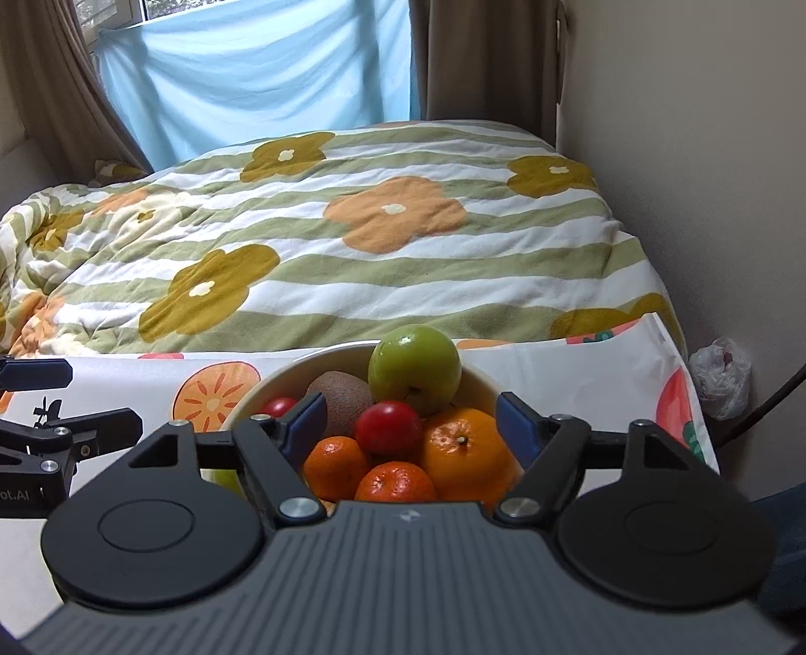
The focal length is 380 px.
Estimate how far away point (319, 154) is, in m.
0.961
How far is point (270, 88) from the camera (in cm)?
119.6
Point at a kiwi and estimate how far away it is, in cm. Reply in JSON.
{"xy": [340, 398], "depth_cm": 21.7}
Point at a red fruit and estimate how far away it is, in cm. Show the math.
Location: (388, 429)
Edge pixels: (358, 443), (417, 413)
Size in pixels = sqrt((417 - 358)^2 + (443 - 413)^2) = 66 px
Actual size ≈ 3.3 cm
Depth = focal length * actual size / size in pixels = 380 * 3.3 / 66 = 19.0 cm
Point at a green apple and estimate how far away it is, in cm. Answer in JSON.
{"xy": [414, 371], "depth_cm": 19.7}
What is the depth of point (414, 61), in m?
1.131
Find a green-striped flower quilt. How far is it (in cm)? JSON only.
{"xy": [353, 232], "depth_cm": 70.5}
